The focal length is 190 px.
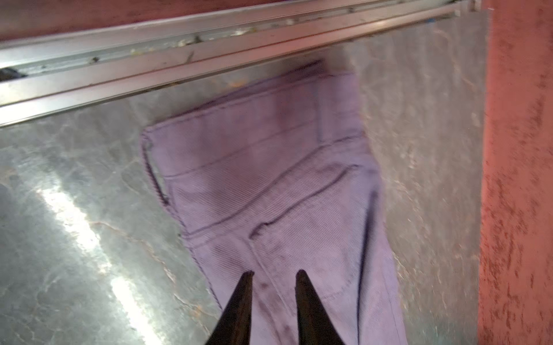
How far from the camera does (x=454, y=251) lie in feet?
1.189

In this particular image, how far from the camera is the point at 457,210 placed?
34.3 centimetres

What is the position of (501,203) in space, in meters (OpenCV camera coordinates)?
(0.445, 0.061, 0.380)

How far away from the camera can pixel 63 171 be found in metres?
0.120

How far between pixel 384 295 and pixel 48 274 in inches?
13.80

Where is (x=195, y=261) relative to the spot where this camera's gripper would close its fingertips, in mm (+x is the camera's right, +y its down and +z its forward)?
(-60, 14, 52)

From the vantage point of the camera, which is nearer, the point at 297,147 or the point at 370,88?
the point at 297,147

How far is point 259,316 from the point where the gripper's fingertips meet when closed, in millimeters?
124

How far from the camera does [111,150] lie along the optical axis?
5.04 inches

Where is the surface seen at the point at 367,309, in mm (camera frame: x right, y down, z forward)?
(121, 169, 252)

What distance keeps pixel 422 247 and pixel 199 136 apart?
0.368 meters

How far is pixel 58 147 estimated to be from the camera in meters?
0.117

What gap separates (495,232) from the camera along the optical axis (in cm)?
40.4

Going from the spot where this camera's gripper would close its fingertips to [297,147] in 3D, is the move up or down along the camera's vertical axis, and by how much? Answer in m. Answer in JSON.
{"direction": "up", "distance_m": 0.069}

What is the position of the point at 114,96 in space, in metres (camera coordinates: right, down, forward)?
(-0.109, -0.047, 0.131)

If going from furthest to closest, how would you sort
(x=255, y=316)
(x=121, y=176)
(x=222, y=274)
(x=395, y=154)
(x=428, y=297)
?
(x=428, y=297)
(x=395, y=154)
(x=255, y=316)
(x=222, y=274)
(x=121, y=176)

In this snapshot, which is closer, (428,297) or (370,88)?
(370,88)

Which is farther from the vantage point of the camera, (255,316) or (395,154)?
(395,154)

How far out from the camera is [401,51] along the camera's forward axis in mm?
227

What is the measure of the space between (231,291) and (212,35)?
21.1 cm

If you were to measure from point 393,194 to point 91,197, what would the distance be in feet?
1.017

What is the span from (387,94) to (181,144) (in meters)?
0.228

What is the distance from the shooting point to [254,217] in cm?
16.1

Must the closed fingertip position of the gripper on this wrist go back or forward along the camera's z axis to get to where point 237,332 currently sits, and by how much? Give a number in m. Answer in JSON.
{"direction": "back", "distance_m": 0.033}

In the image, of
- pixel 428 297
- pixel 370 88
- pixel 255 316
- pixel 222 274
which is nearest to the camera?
pixel 222 274

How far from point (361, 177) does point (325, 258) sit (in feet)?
0.292

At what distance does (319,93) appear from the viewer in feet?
0.551
